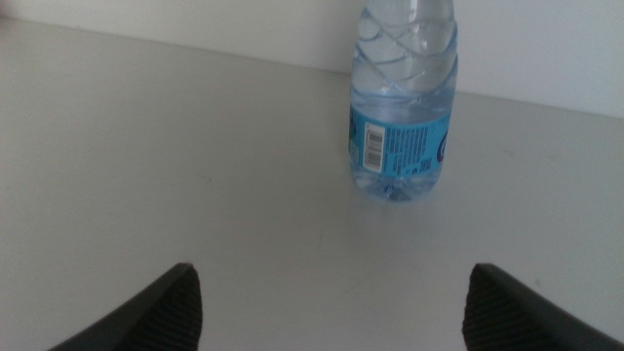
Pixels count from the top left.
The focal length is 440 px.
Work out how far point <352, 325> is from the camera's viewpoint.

Point <352, 325> sits 0.231 m from the camera.

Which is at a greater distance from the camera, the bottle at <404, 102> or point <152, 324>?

Between the bottle at <404, 102> and point <152, 324>, the more distant from the lens is the bottle at <404, 102>.

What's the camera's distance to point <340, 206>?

The depth of point <340, 206> is 0.313 m.

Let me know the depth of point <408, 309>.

Point <408, 309> is at a depth of 0.239 m.

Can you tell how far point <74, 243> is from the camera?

Measured from the camera, point <74, 243> is 0.288 m away.

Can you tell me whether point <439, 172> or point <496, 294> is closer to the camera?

For point <439, 172> versus point <496, 294>, closer to the camera is point <496, 294>.

